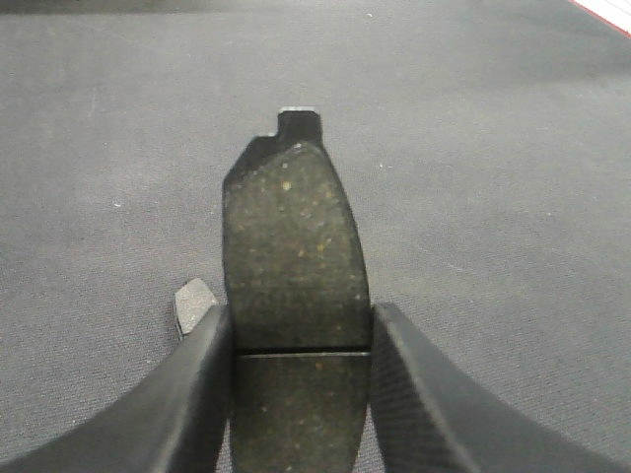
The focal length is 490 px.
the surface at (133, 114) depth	56.9 cm.
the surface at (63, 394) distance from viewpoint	33.1 cm.
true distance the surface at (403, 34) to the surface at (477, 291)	52.2 cm.
